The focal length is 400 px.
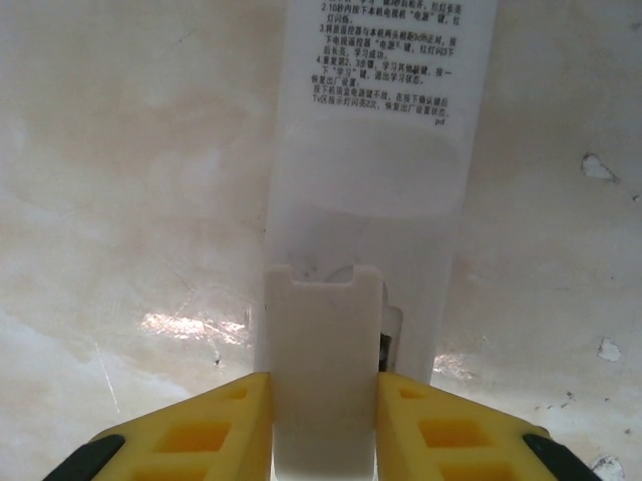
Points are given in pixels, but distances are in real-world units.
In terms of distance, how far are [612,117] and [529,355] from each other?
71 millimetres

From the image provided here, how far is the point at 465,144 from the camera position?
9.1 centimetres

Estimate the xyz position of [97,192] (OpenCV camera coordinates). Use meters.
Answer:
(-0.066, -0.015, 0.116)

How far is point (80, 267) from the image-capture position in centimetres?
12.1

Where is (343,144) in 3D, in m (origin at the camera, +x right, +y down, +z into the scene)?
(0.005, -0.023, 0.092)

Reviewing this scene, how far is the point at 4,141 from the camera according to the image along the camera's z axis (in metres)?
0.12

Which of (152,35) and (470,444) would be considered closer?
(470,444)

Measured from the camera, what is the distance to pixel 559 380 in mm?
119

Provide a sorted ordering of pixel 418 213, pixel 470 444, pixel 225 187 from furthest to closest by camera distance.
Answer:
pixel 225 187 → pixel 418 213 → pixel 470 444

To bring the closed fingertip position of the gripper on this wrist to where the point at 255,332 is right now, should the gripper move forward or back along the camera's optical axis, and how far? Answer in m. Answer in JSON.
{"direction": "forward", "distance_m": 0.027}

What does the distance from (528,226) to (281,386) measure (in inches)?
3.18

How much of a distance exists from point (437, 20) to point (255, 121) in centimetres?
5.3

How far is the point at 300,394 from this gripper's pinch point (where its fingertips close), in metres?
0.008

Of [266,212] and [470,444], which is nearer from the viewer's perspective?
[470,444]

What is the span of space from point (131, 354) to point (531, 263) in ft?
0.41

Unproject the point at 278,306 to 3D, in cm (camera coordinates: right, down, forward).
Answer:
(-1.0, 1.4, 9.3)

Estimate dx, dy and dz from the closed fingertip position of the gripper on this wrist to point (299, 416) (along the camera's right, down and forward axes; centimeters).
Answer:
(-0.6, 0.8, 0.6)

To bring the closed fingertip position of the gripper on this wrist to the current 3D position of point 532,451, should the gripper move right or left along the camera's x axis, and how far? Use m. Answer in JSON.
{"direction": "right", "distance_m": 0.031}

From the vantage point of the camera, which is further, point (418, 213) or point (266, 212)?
point (266, 212)

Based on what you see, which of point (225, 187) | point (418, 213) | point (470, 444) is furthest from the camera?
point (225, 187)

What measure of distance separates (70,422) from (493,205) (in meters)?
0.15

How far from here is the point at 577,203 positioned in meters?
0.11

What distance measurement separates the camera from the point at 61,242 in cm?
12.0

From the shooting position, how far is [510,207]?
11.1 centimetres

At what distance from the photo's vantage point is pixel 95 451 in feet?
0.20

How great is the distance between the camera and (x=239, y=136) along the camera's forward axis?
11.1 centimetres

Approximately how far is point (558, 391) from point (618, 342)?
0.02 meters
